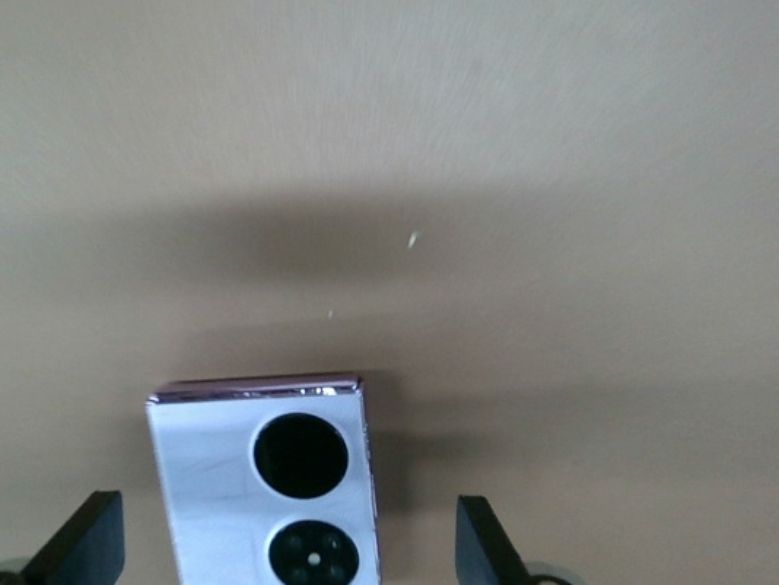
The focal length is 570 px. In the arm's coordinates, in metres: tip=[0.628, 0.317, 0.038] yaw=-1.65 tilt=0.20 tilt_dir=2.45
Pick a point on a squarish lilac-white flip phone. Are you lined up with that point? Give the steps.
Squarish lilac-white flip phone: pixel (264, 502)
Going straight down, the gripper lands at: (305, 458)
Gap right in the picture: about -0.015 m
Gap up in the picture: about -0.017 m
Picture right, in the arm's axes = (cos(yaw), sin(yaw)) = (cos(-1.65), sin(-1.65)) = (-0.079, -0.997)
Picture up, in the arm's axes = (-sin(yaw), cos(yaw)) = (0.997, -0.079)
Move = gap right * picture right + gap up * picture up = -0.015 * (-0.079, -0.997) + (-0.017) * (0.997, -0.079) = (-0.016, 0.016) m
New position = tip + move = (0.628, 0.317) + (-0.016, 0.016) = (0.612, 0.333) m
Length of the move = sqrt((-0.016)^2 + 0.016^2) = 0.023 m
Lined up (within 0.02 m)? 0.023 >= 0.02, so no
